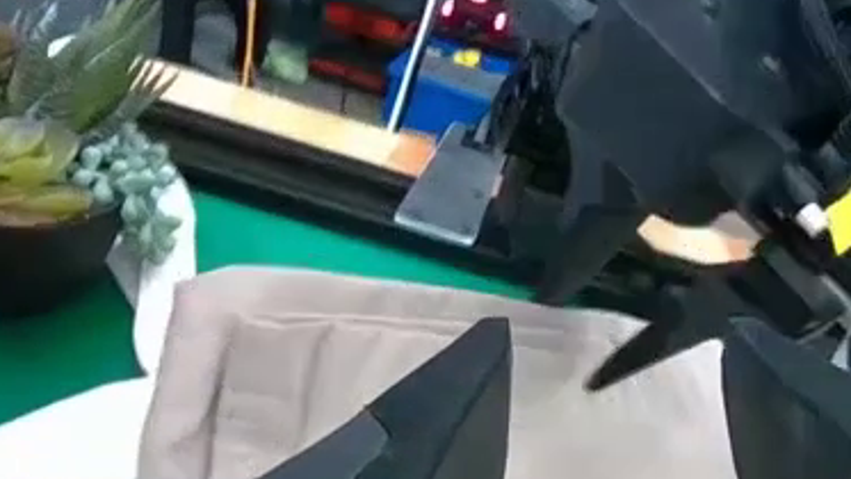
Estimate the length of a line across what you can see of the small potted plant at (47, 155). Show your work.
Physical size ~ 12.6 cm
Endpoints: (37, 13), (59, 302)
Size in pixels = sqrt((59 - 37)**2 + (302 - 13)**2) = 290 px
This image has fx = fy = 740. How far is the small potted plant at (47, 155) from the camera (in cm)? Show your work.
Distance from the camera = focal length * physical size / size in pixels = 740 * 12.6 / 290 = 32.2 cm
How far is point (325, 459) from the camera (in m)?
0.06
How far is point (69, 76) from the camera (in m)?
0.32
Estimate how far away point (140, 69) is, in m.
0.34
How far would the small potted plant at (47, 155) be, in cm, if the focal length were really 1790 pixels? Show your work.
Distance from the camera = focal length * physical size / size in pixels = 1790 * 12.6 / 290 = 77.8 cm
